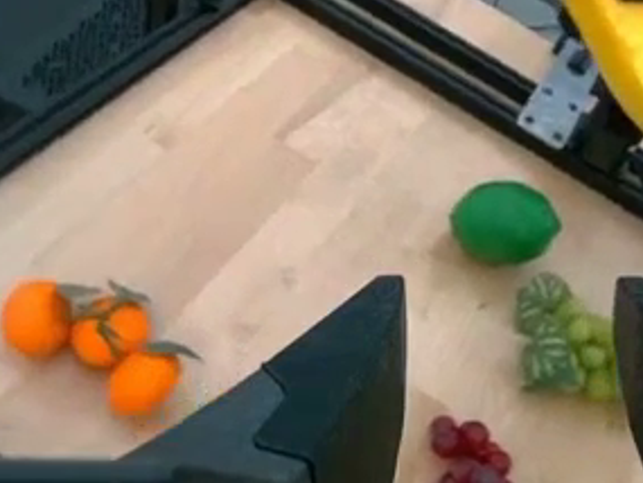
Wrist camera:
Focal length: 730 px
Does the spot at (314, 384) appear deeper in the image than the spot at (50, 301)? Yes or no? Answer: no
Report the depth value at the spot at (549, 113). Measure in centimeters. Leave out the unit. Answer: 68.4
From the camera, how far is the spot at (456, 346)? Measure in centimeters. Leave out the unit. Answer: 54.3
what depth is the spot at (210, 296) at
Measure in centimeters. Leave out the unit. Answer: 52.7
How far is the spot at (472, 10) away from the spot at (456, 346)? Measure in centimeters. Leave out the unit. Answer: 42.0
